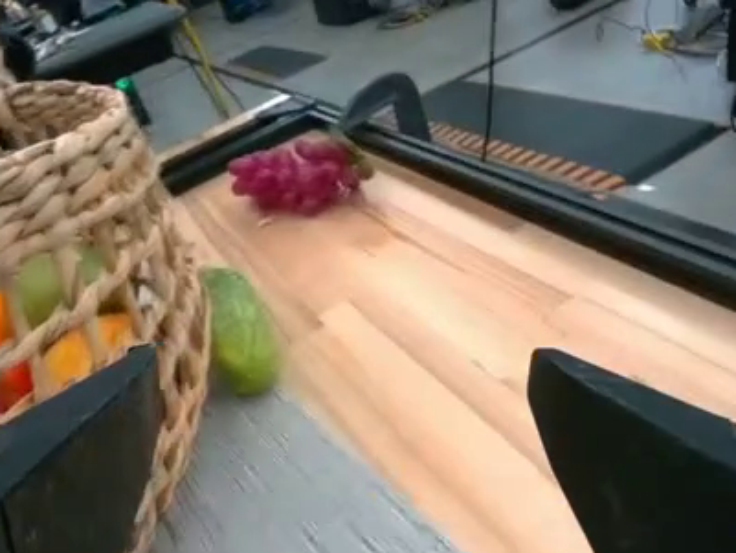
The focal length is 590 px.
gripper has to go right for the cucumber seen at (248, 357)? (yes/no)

No

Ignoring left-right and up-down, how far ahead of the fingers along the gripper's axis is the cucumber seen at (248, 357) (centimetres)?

19.8 cm

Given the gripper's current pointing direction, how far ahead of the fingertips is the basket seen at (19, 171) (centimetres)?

9.3 cm

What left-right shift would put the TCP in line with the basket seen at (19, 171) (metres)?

0.102 m to the left

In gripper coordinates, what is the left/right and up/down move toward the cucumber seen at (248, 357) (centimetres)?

4.1 cm to the left / 10.8 cm down

